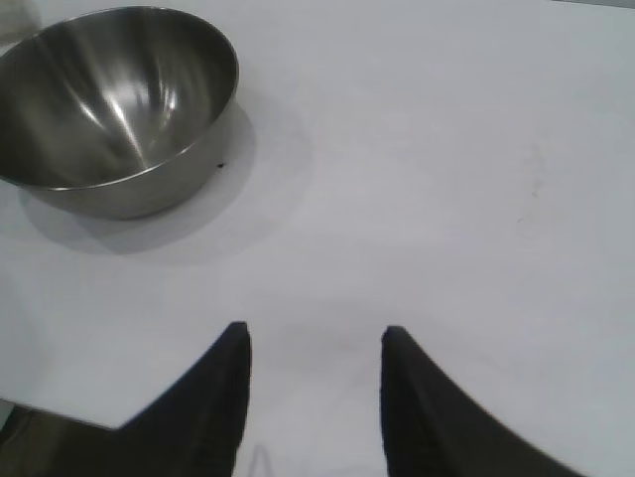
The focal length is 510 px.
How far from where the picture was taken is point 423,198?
1.109ft

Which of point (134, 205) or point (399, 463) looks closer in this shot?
point (399, 463)

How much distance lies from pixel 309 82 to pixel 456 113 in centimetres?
11.9

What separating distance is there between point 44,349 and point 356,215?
0.20 meters

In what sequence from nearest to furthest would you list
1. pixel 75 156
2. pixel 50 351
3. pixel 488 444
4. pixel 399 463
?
pixel 488 444
pixel 399 463
pixel 50 351
pixel 75 156

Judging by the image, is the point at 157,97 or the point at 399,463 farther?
the point at 157,97

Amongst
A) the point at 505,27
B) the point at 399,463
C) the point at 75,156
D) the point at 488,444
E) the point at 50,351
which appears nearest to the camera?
the point at 488,444

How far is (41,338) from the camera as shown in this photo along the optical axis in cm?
29.4

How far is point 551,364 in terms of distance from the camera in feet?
0.89

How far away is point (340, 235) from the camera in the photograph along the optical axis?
0.33m

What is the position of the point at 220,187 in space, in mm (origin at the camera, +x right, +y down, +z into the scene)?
(-69, -28, 352)

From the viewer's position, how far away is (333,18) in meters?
0.46

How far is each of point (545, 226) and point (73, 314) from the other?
0.954 ft

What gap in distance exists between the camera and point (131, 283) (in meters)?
0.31

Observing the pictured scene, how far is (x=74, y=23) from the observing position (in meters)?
0.36

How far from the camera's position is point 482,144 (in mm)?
363

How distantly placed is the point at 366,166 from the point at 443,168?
53 millimetres

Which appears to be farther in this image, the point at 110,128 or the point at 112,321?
the point at 110,128

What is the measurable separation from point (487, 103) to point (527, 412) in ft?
0.75

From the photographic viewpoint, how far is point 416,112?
38.5 cm

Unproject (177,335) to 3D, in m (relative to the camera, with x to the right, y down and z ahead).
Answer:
(-0.082, 0.061, 0.291)

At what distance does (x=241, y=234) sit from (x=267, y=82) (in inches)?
5.82

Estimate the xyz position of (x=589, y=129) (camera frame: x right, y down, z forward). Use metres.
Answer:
(0.192, -0.070, 0.366)
